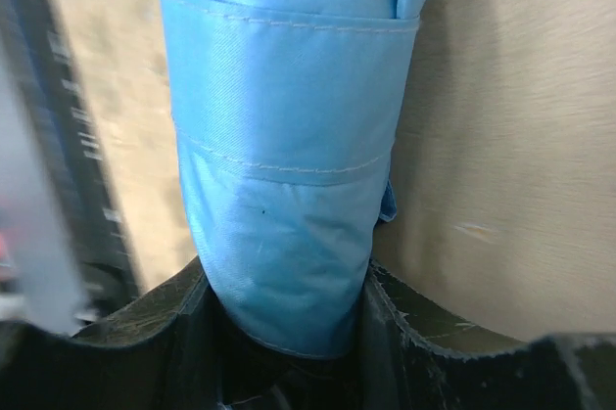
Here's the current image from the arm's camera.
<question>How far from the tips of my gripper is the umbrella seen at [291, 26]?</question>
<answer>roughly 8.7 cm</answer>
